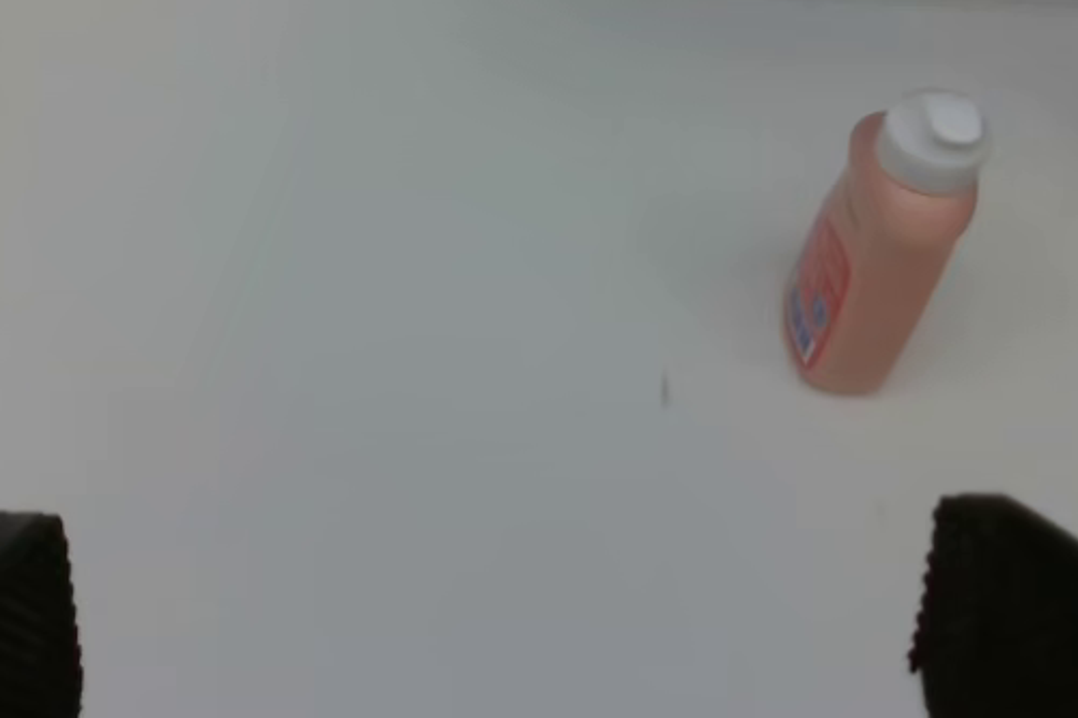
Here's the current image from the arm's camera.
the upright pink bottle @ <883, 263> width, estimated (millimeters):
39
